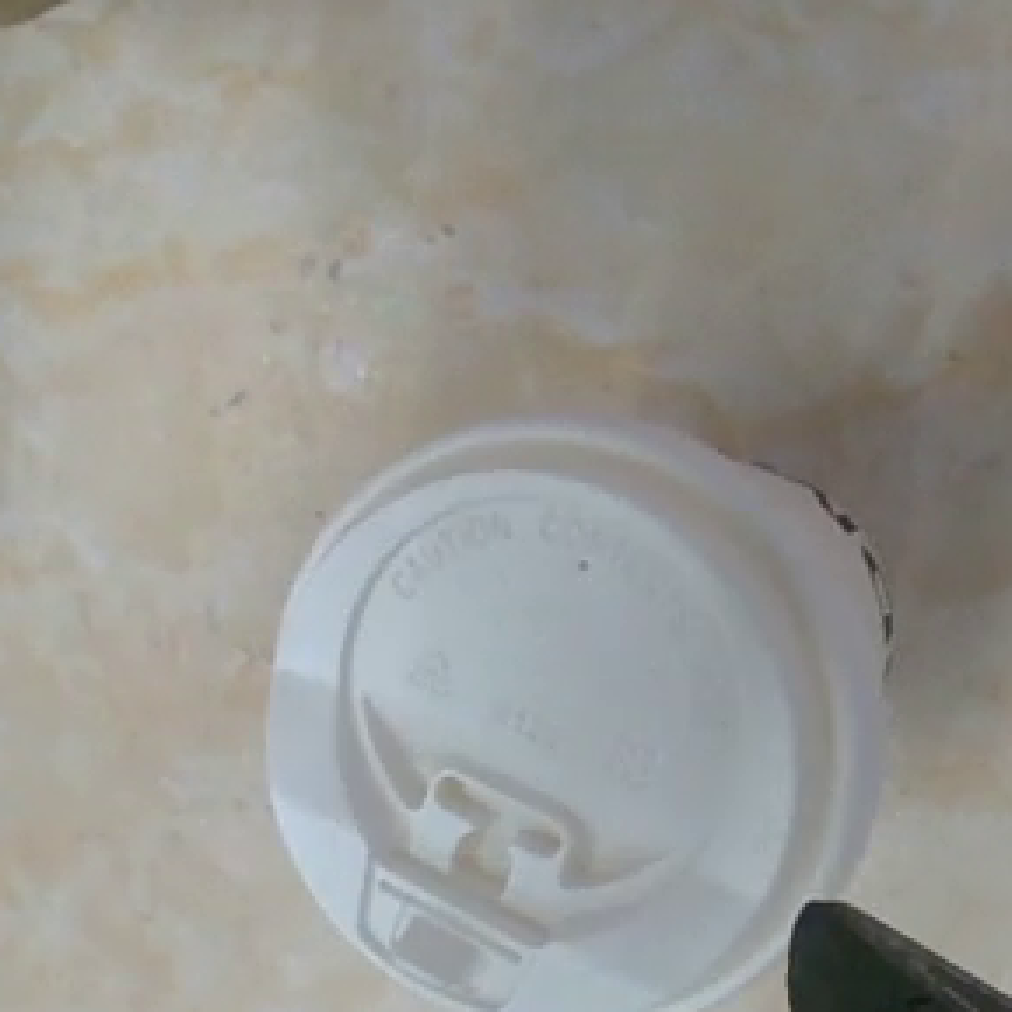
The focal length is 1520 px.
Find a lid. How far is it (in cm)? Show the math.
Pixel: (565, 793)
Edge pixels: (278, 824), (812, 644)
Apparent span = sqrt((812 - 278)^2 + (824 - 644)^2) = 564 px
Physical span ≈ 8.1 cm
Depth = focal length * physical span / apparent span = 1520 * 8.1 / 564 = 21.8 cm
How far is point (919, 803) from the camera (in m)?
0.302
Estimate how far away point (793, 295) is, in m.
0.293
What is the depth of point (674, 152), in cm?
29.7
